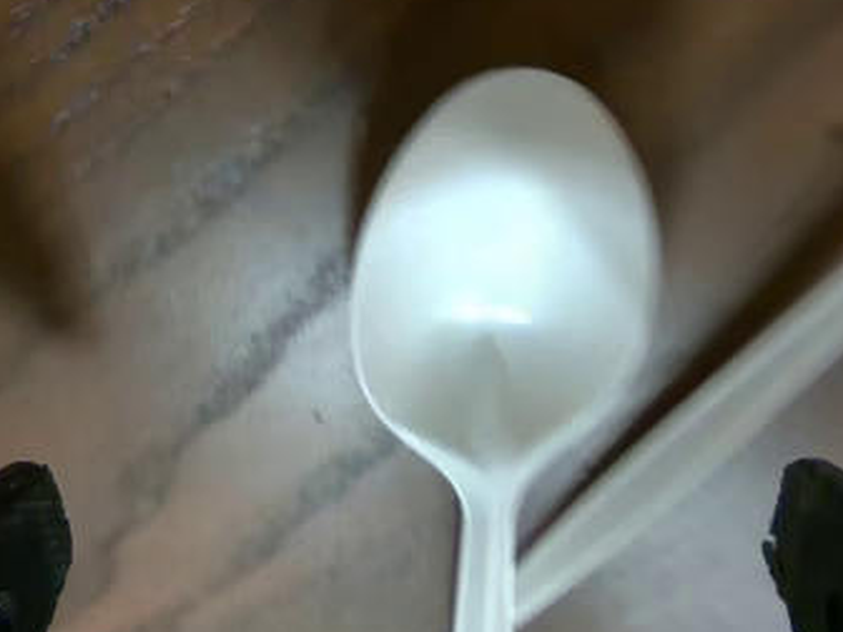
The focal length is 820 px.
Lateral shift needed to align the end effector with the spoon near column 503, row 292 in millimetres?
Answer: right 13 mm
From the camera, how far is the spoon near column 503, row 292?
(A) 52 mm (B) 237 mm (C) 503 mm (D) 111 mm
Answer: D
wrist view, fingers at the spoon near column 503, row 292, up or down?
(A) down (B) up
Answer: B
